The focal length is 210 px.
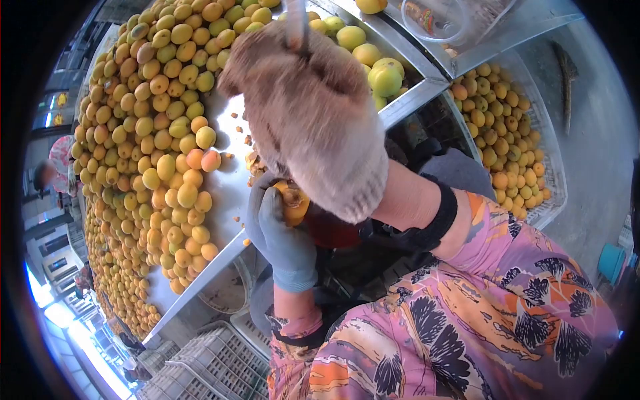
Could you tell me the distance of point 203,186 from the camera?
14.16 inches

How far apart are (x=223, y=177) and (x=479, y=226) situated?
0.397 m

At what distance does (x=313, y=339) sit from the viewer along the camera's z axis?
0.258 meters

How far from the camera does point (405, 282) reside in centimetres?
24.9

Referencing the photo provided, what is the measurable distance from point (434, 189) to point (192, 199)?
0.380 metres

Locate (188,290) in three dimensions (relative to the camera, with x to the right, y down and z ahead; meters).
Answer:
(-0.358, 0.206, 0.376)

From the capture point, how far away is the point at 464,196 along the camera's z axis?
6.35 inches

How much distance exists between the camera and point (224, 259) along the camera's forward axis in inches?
12.59

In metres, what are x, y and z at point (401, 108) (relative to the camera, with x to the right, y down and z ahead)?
(0.085, -0.123, 0.229)

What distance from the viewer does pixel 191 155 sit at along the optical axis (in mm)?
315

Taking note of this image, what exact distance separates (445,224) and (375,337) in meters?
0.144

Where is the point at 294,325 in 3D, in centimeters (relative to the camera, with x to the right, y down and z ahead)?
(-5.2, 15.5, 23.3)

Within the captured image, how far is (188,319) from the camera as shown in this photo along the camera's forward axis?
115.3 centimetres

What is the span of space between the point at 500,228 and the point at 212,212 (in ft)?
1.532

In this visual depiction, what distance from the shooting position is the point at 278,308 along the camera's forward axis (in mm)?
236

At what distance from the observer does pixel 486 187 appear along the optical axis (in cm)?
20.7

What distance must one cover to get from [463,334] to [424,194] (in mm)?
129
